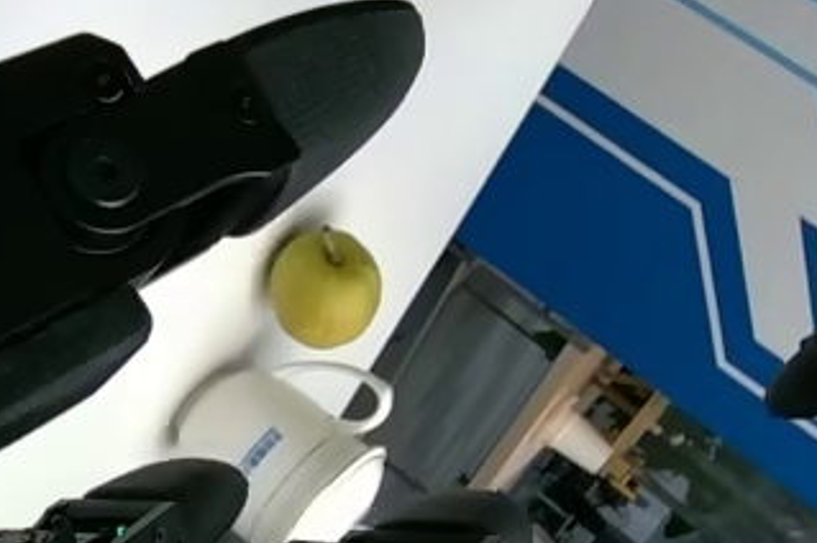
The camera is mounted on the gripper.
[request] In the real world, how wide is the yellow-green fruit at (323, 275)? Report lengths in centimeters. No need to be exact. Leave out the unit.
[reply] 6
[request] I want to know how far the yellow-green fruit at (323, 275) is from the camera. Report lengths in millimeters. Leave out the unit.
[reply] 549
